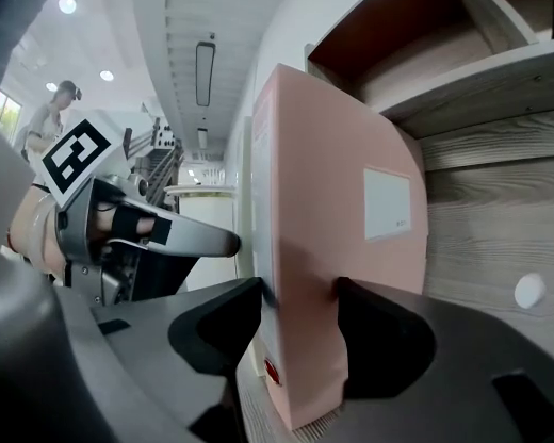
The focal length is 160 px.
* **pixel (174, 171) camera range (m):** 3.52
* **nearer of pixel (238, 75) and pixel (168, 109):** pixel (238, 75)
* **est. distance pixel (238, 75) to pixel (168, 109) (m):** 1.69
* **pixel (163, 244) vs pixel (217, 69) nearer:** pixel (163, 244)
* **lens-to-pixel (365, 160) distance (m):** 0.10
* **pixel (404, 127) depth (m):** 0.14
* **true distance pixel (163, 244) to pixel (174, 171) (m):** 4.36
